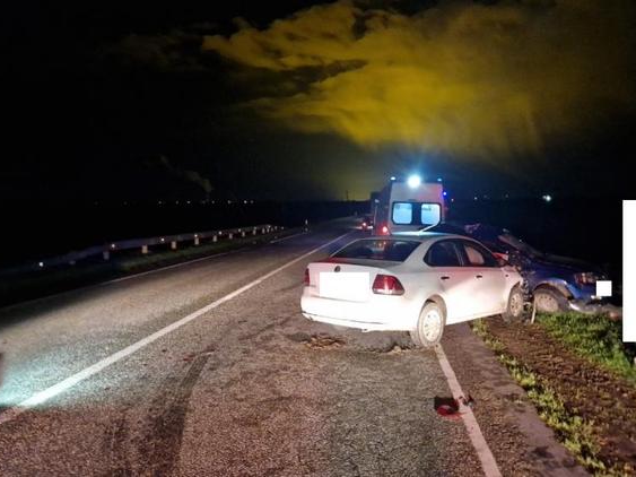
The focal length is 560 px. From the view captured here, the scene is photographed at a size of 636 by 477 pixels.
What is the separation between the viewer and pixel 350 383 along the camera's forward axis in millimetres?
6044

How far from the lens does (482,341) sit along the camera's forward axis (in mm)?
7868

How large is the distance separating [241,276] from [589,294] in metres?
9.23

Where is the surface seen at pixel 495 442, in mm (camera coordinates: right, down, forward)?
(1446, 1662, 4476)

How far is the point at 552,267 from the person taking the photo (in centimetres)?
975

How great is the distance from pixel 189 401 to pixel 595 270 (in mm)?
7321

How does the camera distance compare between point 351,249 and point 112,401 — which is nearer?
point 112,401

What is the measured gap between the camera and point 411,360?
22.8ft

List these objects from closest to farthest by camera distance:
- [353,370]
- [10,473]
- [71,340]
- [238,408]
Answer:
1. [10,473]
2. [238,408]
3. [353,370]
4. [71,340]

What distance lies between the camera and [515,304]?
912 cm

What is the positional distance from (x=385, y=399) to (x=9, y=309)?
8859 mm

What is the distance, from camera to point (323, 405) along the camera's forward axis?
5.39m

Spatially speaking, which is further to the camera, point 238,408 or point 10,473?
point 238,408

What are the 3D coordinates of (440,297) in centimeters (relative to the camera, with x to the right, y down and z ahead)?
(168, 82, 759)

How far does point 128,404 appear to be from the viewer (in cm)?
548

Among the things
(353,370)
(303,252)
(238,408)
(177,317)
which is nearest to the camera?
(238,408)

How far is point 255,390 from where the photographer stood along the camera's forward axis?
5.85 m

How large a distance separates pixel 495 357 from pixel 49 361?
556 centimetres

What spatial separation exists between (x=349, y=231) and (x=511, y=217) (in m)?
25.3

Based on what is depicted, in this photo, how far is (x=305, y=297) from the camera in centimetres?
799

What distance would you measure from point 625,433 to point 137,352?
225 inches

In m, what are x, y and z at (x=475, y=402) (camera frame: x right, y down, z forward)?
(1.54, 1.61, 5.39)

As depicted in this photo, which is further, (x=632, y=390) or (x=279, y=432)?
(x=632, y=390)
